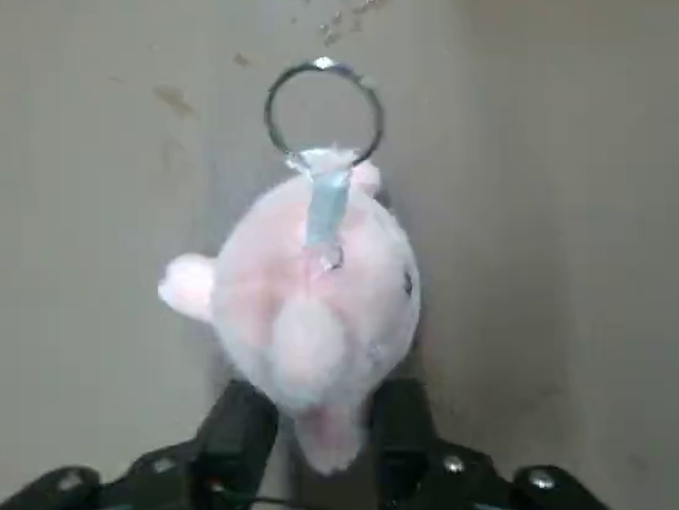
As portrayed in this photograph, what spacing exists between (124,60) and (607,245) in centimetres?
23.6

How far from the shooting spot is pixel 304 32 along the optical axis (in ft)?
0.722

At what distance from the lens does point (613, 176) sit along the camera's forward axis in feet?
0.675

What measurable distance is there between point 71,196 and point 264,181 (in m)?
0.089

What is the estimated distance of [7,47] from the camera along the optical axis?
0.228 metres

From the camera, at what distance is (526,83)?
21.2 cm

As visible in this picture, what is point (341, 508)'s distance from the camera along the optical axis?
198 mm

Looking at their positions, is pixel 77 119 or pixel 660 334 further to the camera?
pixel 77 119

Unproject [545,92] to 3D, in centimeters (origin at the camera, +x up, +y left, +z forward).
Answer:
(7.4, -9.4, 21.1)

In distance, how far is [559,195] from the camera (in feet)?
0.676

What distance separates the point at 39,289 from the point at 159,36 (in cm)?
12.9

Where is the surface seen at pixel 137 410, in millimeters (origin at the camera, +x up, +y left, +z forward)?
(-67, 87, 207)

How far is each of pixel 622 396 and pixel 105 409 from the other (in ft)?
0.730

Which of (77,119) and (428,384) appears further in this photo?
(77,119)

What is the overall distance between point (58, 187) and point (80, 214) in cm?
1.7

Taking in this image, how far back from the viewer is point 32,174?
221 millimetres

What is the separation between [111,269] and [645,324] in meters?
0.236

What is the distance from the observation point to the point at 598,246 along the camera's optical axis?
203 mm

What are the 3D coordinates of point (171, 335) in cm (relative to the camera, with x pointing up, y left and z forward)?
(-3.5, 7.3, 21.0)

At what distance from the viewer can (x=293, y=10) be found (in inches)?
8.73

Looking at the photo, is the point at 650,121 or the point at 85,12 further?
the point at 85,12
